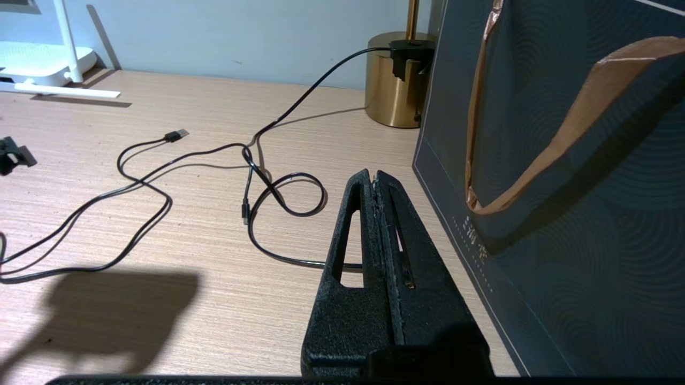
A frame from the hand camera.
* **pixel column 256, row 199 camera distance:** 15.9 in
* **pixel column 485, row 167 depth from viewpoint:** 11.1 in
* **lens-to-pixel column 280, row 328 distance:** 11.4 in
* **nearer item, pixel column 633, row 30 vs pixel column 545, row 143:** pixel column 633, row 30
* **spatial distance pixel column 545, row 143 to pixel column 633, row 30:** 2.9 in
* **pixel column 272, row 350 depth value:** 10.9 in
